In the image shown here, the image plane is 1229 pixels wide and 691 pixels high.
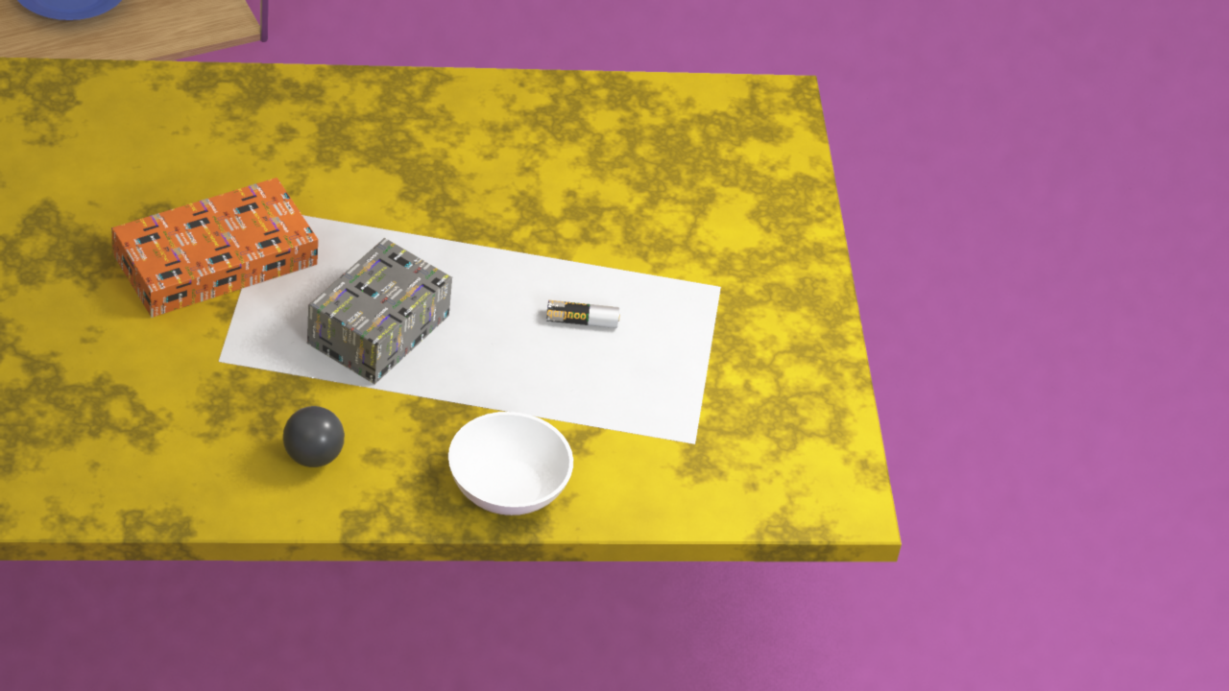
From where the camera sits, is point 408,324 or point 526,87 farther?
point 526,87

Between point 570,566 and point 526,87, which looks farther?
point 570,566

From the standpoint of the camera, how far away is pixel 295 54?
416.0 centimetres

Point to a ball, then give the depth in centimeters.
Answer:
(313,437), 274.3 centimeters

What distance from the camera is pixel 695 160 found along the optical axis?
311.5 cm

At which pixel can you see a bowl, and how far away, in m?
(510,463), 2.805 m

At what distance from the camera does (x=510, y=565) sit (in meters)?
3.586

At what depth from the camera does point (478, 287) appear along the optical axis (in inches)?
116.54

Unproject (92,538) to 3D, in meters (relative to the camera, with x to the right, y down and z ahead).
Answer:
(-0.468, 0.174, 2.701)

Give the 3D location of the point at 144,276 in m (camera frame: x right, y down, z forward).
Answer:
(-0.449, -0.066, 2.874)

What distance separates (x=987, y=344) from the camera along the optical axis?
391.5cm

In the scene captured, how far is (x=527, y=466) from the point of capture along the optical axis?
280.4 centimetres

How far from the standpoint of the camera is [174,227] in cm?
292.2

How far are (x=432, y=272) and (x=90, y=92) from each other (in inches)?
18.02

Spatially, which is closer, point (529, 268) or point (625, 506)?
point (625, 506)

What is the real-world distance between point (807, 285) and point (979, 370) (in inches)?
36.24

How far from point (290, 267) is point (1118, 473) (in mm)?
1292

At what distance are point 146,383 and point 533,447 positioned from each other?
0.371 meters

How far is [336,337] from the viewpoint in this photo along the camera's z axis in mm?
2850
